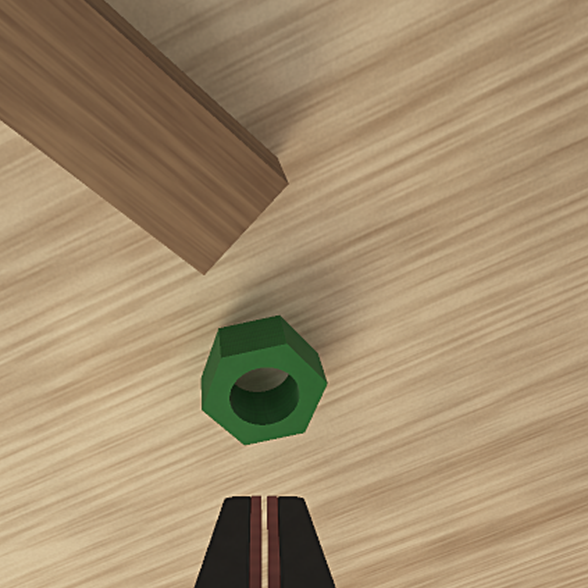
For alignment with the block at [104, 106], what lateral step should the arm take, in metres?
left 0.027 m

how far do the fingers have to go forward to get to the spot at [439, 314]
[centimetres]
6.6 cm

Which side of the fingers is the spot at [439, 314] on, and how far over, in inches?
right 1.7 in

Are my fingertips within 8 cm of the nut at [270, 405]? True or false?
true

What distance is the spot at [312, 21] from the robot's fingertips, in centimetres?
8.9 cm

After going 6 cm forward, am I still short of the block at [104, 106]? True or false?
false

